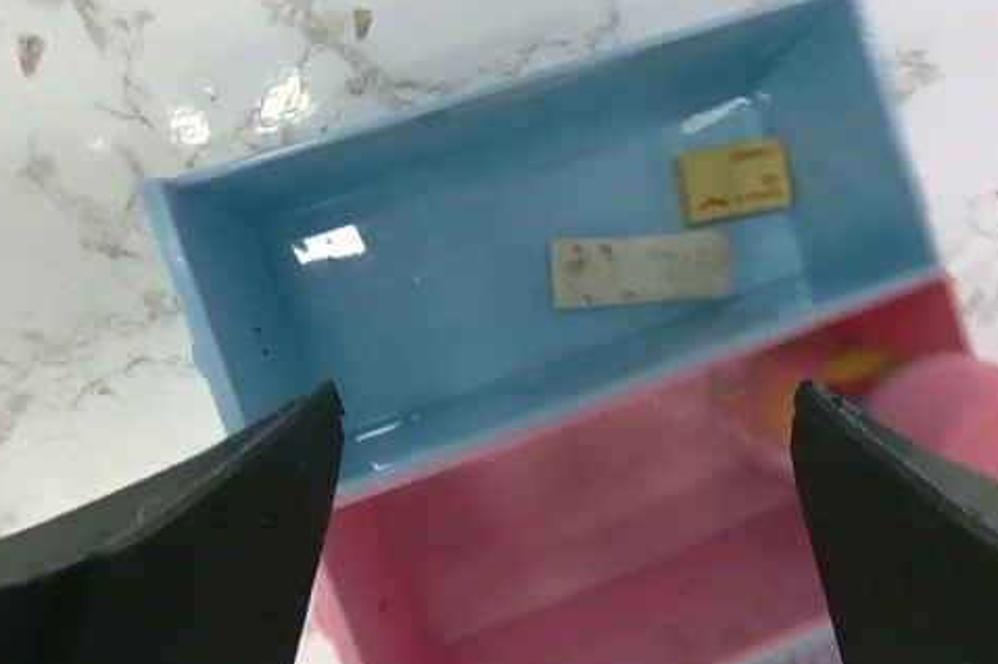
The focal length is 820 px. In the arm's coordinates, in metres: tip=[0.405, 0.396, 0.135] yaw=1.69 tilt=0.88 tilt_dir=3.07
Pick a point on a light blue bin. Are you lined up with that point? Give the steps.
Light blue bin: pixel (435, 318)
Where the gripper would land if lowered vertically: (488, 360)
Offset right in the image ≈ -0.017 m
Offset up in the image ≈ 0.013 m
Image right, in the arm's axes = (cos(yaw), sin(yaw)) = (cos(1.69), sin(1.69)) = (-0.119, 0.993)
Image up, in the arm's axes = (-sin(yaw), cos(yaw)) = (-0.993, -0.119)
Move = offset right × image right + offset up × image up = -0.017 × (-0.119, 0.993) + 0.013 × (-0.993, -0.119) = (-0.011, -0.018) m
Target = tip + move = (0.405, 0.396) + (-0.011, -0.018) = (0.394, 0.378) m
Length of the move = √((-0.011)² + (-0.018)²) = 0.021 m
Lined up (within 0.02 m)? 0.021 ≥ 0.02, so no
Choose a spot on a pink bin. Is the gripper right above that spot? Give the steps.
Pink bin: pixel (600, 568)
Where the gripper would land if lowered vertically: (488, 360)
Offset right in the image ≈ 0.036 m
Offset up in the image ≈ -0.068 m
Image right, in the arm's axes = (cos(yaw), sin(yaw)) = (cos(1.69), sin(1.69)) = (-0.119, 0.993)
Image up, in the arm's axes = (-sin(yaw), cos(yaw)) = (-0.993, -0.119)
Move = offset right × image right + offset up × image up = 0.036 × (-0.119, 0.993) + (-0.068) × (-0.993, -0.119) = (0.063, 0.044) m
Target = tip + move = (0.405, 0.396) + (0.063, 0.044) = (0.468, 0.440) m
Length of the move = √(0.063² + 0.044²) = 0.077 m
Lined up (within 0.02 m)? 0.077 ≥ 0.02, so no
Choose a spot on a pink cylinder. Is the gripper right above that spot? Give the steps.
Pink cylinder: pixel (996, 431)
Where the gripper would land if lowered vertically: (488, 360)
Offset right in the image ≈ 0.072 m
Offset up in the image ≈ -0.003 m
Image right, in the arm's axes = (cos(yaw), sin(yaw)) = (cos(1.69), sin(1.69)) = (-0.119, 0.993)
Image up, in the arm's axes = (-sin(yaw), cos(yaw)) = (-0.993, -0.119)
Move = offset right × image right + offset up × image up = 0.072 × (-0.119, 0.993) + (-0.003) × (-0.993, -0.119) = (-0.006, 0.072) m
Target = tip + move = (0.405, 0.396) + (-0.006, 0.072) = (0.399, 0.468) m
Length of the move = √((-0.006)² + 0.072²) = 0.072 m
Lined up (within 0.02 m)? 0.072 ≥ 0.02, so no
